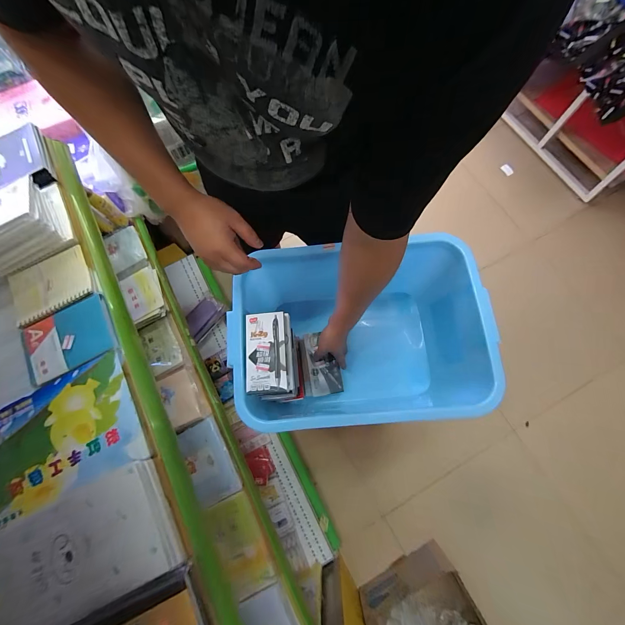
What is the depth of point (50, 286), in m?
0.51
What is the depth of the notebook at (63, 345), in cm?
47.9
